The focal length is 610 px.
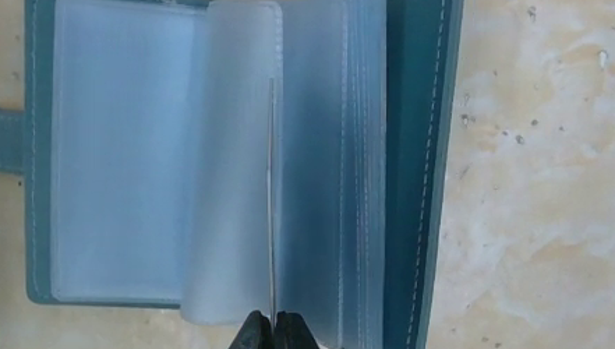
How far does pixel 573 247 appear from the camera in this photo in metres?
0.22

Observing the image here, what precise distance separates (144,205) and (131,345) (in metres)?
0.06

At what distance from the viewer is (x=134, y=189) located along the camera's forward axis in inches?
7.66

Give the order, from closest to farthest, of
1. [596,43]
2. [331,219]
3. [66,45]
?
[331,219]
[66,45]
[596,43]

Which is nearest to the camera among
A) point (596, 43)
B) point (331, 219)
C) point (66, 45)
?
point (331, 219)

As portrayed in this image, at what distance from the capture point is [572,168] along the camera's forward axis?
0.22m

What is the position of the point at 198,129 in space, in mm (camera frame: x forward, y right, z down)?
(193, -35, -14)

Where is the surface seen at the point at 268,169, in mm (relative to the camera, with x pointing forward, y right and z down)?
(178, -12, -1)

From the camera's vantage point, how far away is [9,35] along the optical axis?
0.20m

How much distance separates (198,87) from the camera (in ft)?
0.64

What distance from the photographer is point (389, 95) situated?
0.531ft

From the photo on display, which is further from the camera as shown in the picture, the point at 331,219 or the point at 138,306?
the point at 138,306

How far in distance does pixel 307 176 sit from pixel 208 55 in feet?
0.17

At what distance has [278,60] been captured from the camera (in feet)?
0.58

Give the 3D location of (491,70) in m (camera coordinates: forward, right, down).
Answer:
(0.214, 0.063, -0.035)

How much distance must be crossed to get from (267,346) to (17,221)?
131 millimetres

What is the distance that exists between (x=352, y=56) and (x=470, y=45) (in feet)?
0.22

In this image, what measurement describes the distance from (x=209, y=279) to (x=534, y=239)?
0.12 metres

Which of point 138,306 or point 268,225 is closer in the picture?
point 268,225

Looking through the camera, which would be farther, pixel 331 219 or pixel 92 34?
pixel 92 34

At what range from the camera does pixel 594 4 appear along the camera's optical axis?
215 mm

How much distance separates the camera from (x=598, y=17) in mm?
215

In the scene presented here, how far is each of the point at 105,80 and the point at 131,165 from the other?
0.090 ft
